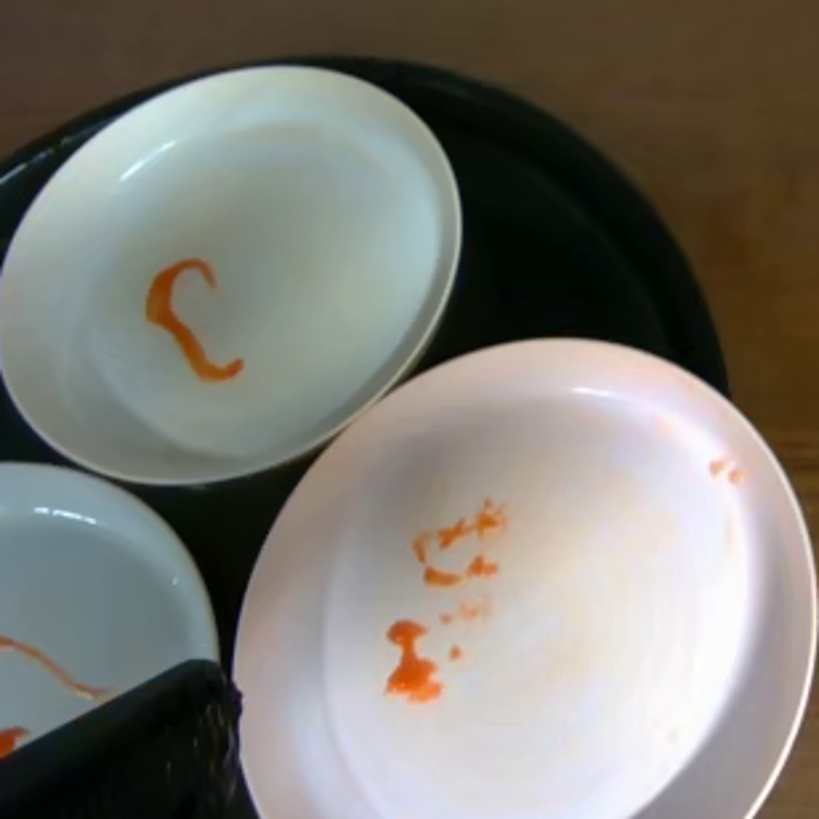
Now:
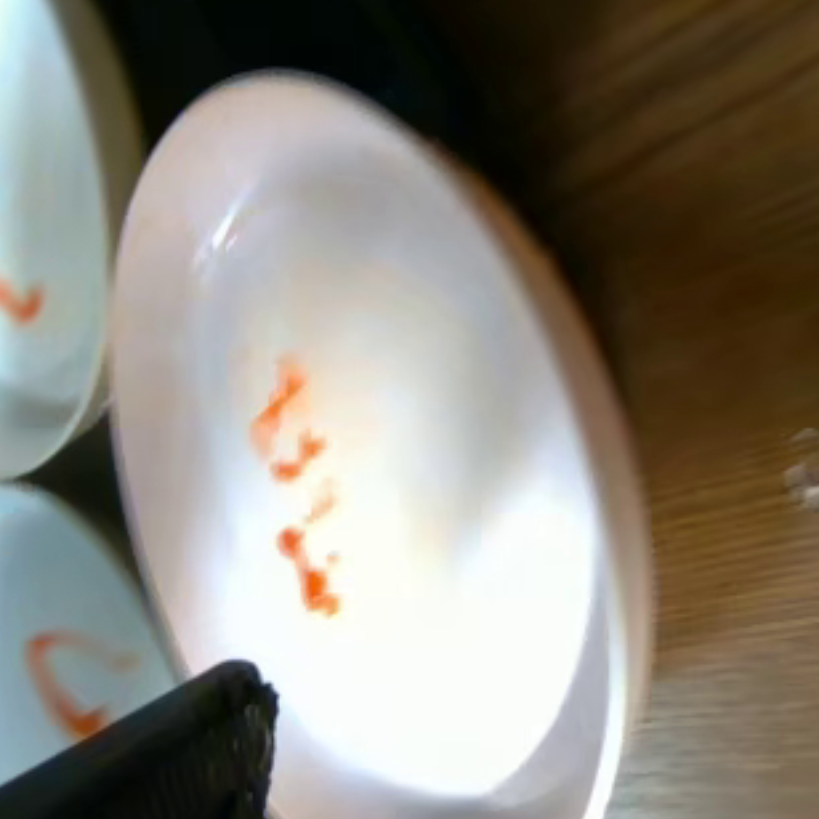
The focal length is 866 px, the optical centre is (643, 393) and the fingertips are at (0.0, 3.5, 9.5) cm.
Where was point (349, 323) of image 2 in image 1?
[570, 496]
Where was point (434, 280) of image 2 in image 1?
[666, 498]
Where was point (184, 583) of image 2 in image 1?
[264, 628]
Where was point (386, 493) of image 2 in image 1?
[539, 620]
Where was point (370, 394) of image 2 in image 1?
[562, 549]
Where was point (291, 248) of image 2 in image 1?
[550, 437]
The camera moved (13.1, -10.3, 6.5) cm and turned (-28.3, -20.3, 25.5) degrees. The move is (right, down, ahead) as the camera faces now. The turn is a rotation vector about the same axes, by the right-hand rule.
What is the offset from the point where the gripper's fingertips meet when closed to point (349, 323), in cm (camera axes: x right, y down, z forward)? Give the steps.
In image 1: (570, 496)
Lens distortion: small
With the camera's turn undone = (570, 496) rotated by (28.3, 20.3, -25.5) degrees = (838, 7)
Parallax in x = 838 − 349 = 489 px
Pixels from centre = 838 − 643 = 195 px
Depth = (focal length × move right − pixels from centre × move ahead) / parallax = (866 × 13.1 − 195 × 6.5) / 489 = (11344.6 − 1267.5) / 489 = 10077.1 / 489 = 20.6 cm
Right of the camera = (x − centre x) × depth / focal length = (349 − 643) × 20.6 / 866 = -7.0 cm
Down from the camera = (y − centre y) × depth / focal length = (323 − 393) × 20.6 / 866 = -1.7 cm
Offset = (right, down, depth) − fingertips = (-7.0, -1.7, 20.6) − (0.0, 3.5, 9.5) = (-7.0, -5.2, 11.1) cm
If I closed now, would that point be between the fingertips? no
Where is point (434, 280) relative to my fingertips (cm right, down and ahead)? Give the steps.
In image 1: (666, 498)
Lens distortion: small
With the camera's turn undone = (666, 498) rotated by (28.3, 20.3, -25.5) degrees = (944, -48)
Parallax in x = 944 − 434 = 510 px
Pixels from centre = 944 − 643 = 301 px
Depth = (focal length × move right − pixels from centre × move ahead) / parallax = (866 × 13.1 − 301 × 6.5) / 510 = (11344.6 − 1956.5) / 510 = 9388.1 / 510 = 18.4 cm
Right of the camera = (x − centre x) × depth / focal length = (434 − 643) × 18.4 / 866 = -4.4 cm
Down from the camera = (y − centre y) × depth / focal length = (280 − 393) × 18.4 / 866 = -2.4 cm
Offset = (right, down, depth) − fingertips = (-4.4, -2.4, 18.4) − (0.0, 3.5, 9.5) = (-4.4, -5.9, 8.9) cm
If I closed now, would that point be between the fingertips? no
